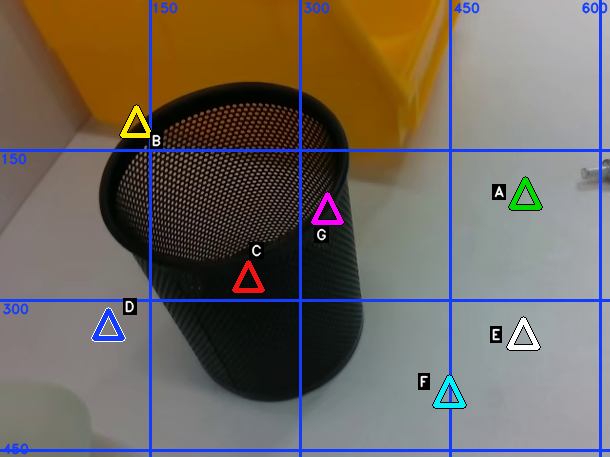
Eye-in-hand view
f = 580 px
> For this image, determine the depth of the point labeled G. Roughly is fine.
174 mm
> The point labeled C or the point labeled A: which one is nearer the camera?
the point labeled C
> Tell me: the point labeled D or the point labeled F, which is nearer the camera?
the point labeled F
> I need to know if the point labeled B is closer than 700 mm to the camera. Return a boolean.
true
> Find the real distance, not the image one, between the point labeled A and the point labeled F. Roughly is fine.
116 mm
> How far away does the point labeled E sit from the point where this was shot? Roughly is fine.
249 mm
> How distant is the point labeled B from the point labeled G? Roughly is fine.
222 mm
